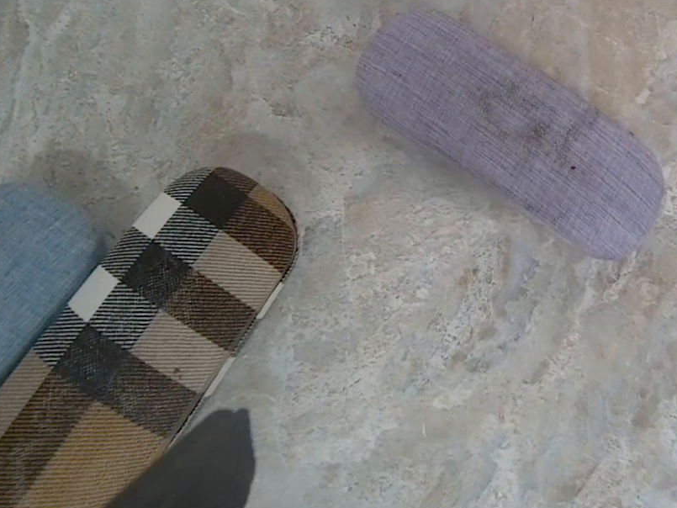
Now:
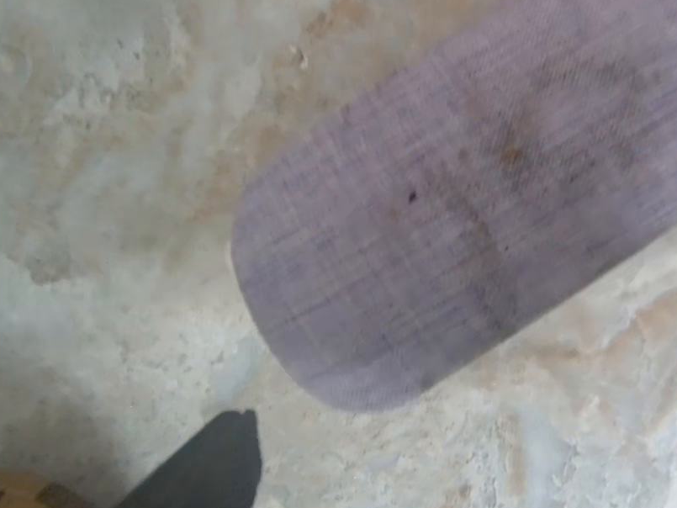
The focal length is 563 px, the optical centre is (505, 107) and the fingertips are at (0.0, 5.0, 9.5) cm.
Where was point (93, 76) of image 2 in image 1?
[330, 28]
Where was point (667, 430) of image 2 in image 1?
[586, 263]
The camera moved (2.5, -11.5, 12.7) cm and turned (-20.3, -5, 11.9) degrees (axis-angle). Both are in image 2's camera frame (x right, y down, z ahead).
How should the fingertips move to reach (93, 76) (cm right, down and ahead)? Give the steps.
In image 1: (330, 28)
Lens distortion: small
Corrected for the turn = (330, 28) rotated by (20.3, 5, -11.9) degrees = (332, -151)
Disparity in x = 332 − 93 = 239 px
Pixels from centre = 332 − 505 = -173 px
Depth = (focal length × move right − pixels from centre × move ahead) / disparity = (563 × 2.5 − (-173) × 12.7) / 239 = (1407.5 − (-2197.1)) / 239 = 3604.6 / 239 = 15.1 cm
Right of the camera = (x − centre x) × depth / focal length = (93 − 505) × 15.1 / 563 = -11.1 cm
Down from the camera = (y − centre y) × depth / focal length = (76 − 107) × 15.1 / 563 = -0.8 cm
From the fingertips = (right, down, depth) − fingertips = (-11.1, -0.8, 15.1) − (0.0, 5.0, 9.5) = (-11.1, -5.8, 5.6) cm
Between the fingers? no
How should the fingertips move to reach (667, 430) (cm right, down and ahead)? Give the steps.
In image 1: (586, 263)
Lens distortion: small
Corrected for the turn = (586, 263) rotated by (20.3, 5, -11.9) degrees = (644, 37)
Disparity in y = 37 − 430 = -393 px
Pixels from centre = 37 − 107 = -70 px
Depth = (focal length × move down − pixels from centre × move ahead) / disparity = (563 × (-11.5) − (-70) × 12.7) / (-393) = (-6474.5 − (-889)) / (-393) = -5585.5 / (-393) = 14.2 cm
Right of the camera ≈ 4.1 cm
Down from the camera ≈ 7.6 cm
From the fingertips = (right, down, depth) − fingertips = (4.1, 7.6, 14.2) − (0.0, 5.0, 9.5) = (4.1, 2.6, 4.7) cm
Between the fingers? no
